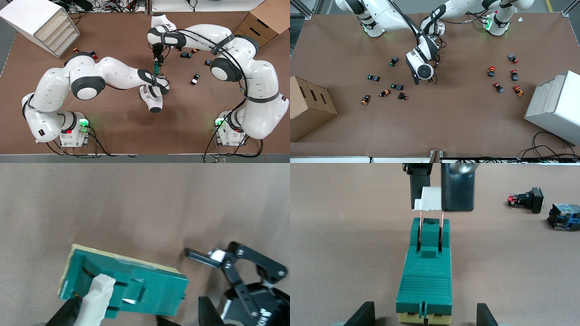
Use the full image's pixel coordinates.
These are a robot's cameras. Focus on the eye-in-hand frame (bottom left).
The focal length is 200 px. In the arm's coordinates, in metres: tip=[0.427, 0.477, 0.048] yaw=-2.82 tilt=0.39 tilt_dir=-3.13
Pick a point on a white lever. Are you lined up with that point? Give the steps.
White lever: at (94, 305)
Where the gripper would land: (134, 292)
Error right in the image ≈ -0.037 m
Error up in the image ≈ 0.020 m (as if seen from straight overhead; perspective puts the point's pixel below the landing spot)
Image right, in the arm's axes = (cos(yaw), sin(yaw)) = (cos(-2.82), sin(-2.82)) = (-0.949, -0.316)
Image up, in the arm's axes = (-sin(yaw), cos(yaw)) = (0.316, -0.949)
Move = error right * image right + error up * image up = -0.037 * (-0.949, -0.316) + 0.020 * (0.316, -0.949) = (0.041, -0.007) m
Target = tip + move = (0.427, 0.477) + (0.041, -0.007) = (0.468, 0.470) m
Length of the move = sqrt(0.041^2 + (-0.007)^2) = 0.042 m
Lined up (within 0.02 m)? 0.042 >= 0.02, so no
